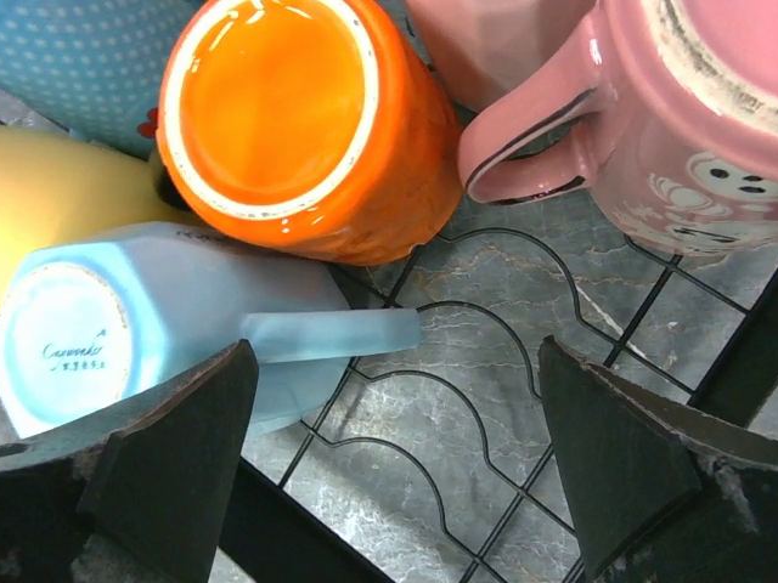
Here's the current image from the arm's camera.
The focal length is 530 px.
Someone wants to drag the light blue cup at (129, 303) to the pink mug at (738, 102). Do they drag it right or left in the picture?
right

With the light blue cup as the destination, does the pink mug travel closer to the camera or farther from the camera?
farther

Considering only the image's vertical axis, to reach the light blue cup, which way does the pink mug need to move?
down

